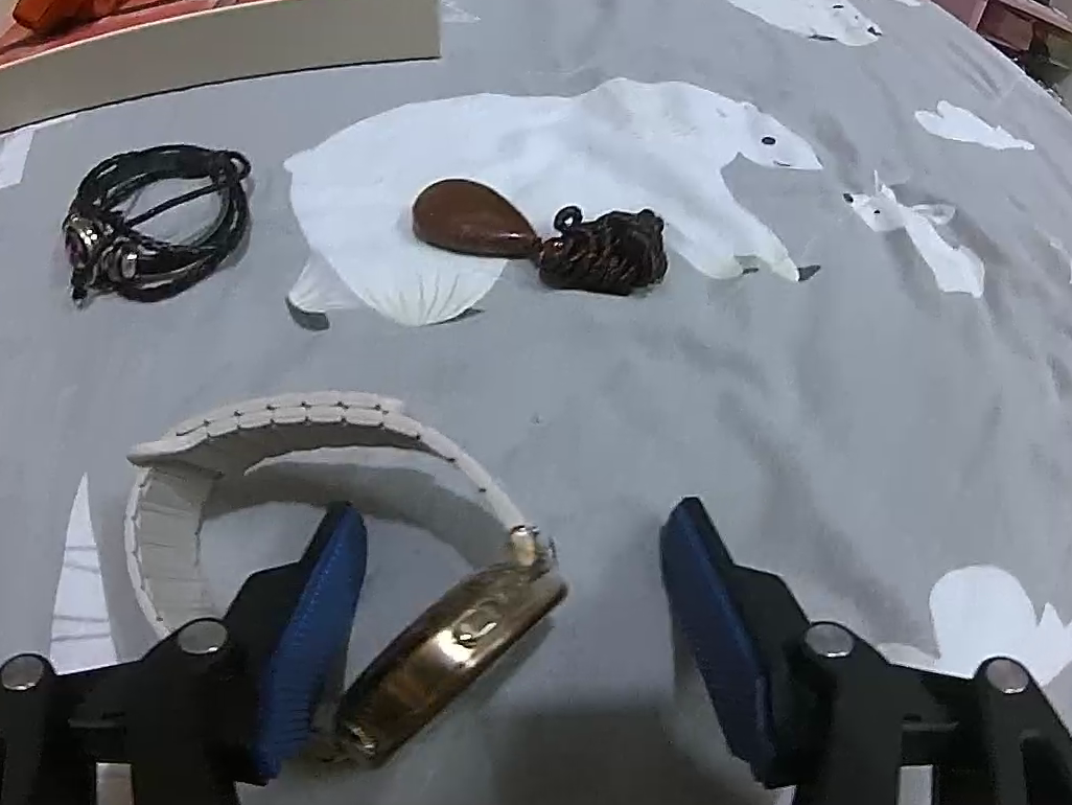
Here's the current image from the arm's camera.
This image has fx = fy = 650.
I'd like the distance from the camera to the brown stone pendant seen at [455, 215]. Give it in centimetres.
About 17.5 cm
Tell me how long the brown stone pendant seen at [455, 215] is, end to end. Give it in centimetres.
About 3.3 cm
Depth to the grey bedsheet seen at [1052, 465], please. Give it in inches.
About 5.1 in
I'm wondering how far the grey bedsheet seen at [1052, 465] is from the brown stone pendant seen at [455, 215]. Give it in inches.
About 7.3 in
